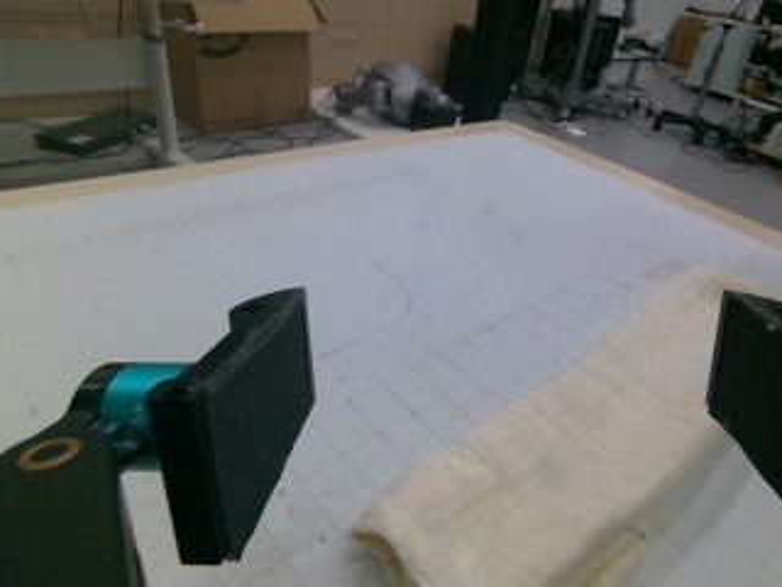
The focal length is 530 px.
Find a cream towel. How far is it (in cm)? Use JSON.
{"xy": [519, 509], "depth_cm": 19.6}
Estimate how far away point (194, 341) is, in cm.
26.5
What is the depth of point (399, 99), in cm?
254.5
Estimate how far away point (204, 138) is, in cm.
221.7
